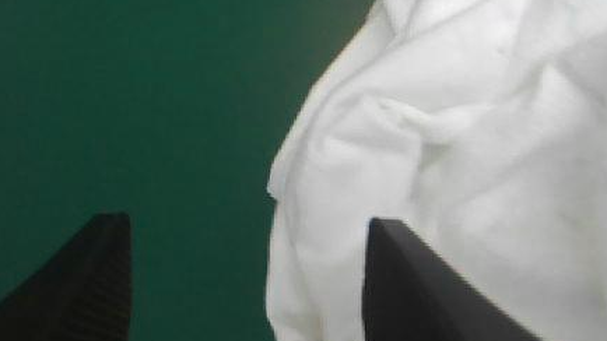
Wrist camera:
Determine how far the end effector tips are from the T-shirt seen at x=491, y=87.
12.3 cm
